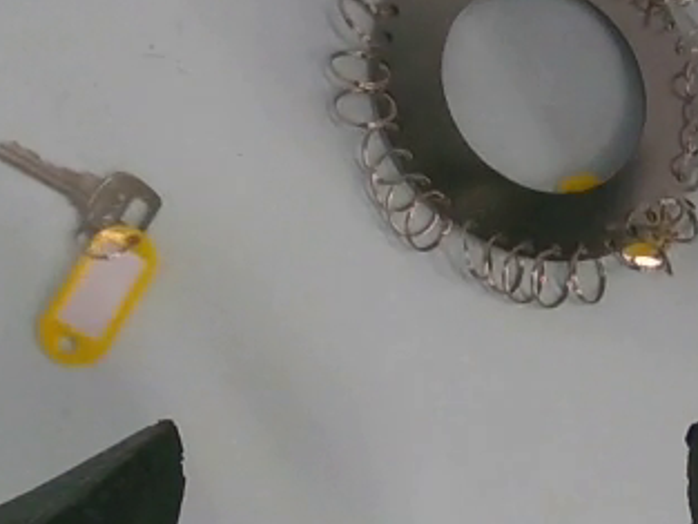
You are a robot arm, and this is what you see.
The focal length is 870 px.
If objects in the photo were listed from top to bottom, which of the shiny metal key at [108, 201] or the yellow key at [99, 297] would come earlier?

the shiny metal key

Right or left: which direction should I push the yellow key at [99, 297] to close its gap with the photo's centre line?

right

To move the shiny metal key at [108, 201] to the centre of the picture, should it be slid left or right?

right

